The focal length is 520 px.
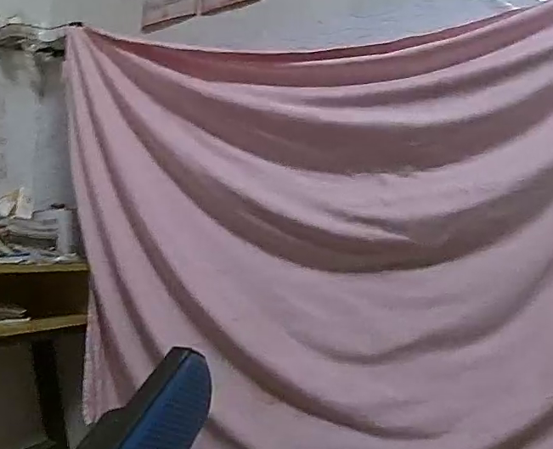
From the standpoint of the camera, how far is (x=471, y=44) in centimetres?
102.3

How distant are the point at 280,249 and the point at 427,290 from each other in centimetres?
33.5

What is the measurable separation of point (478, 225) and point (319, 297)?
371mm

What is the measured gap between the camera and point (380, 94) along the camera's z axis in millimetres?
1085

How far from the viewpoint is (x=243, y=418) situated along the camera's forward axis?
3.656ft

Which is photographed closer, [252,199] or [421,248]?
[421,248]

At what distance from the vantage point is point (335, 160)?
113.2 cm

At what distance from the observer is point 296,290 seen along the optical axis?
1.140 metres

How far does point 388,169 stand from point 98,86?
0.832m

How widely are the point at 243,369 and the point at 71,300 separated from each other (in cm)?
50.4

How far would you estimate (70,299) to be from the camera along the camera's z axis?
1.286 meters

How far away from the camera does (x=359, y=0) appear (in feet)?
3.898

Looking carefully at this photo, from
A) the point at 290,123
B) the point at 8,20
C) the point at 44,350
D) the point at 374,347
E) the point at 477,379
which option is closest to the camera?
the point at 477,379

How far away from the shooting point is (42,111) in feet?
5.175

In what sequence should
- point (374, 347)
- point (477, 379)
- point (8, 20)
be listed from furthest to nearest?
point (8, 20) → point (374, 347) → point (477, 379)

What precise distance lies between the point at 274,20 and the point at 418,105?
18.26 inches

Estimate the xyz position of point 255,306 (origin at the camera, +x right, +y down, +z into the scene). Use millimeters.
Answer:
(-51, 180, 1154)

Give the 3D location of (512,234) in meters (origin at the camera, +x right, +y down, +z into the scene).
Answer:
(0.475, 0.023, 0.981)

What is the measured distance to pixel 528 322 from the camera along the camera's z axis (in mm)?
948

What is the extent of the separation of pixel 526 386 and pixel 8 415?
141.1 centimetres

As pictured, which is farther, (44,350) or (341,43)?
(44,350)

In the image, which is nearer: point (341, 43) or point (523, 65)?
point (523, 65)

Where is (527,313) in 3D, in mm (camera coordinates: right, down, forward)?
(497, 186, 952)
